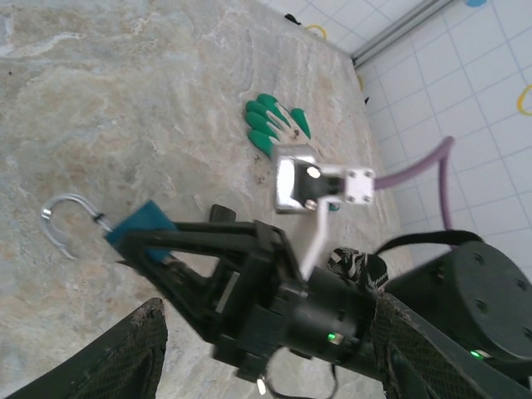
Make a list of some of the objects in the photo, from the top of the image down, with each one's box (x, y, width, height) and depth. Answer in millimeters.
1. green gardening glove: [245, 93, 66, 64], 467 mm
2. black patterned cloth: [326, 247, 62, 43], 542 mm

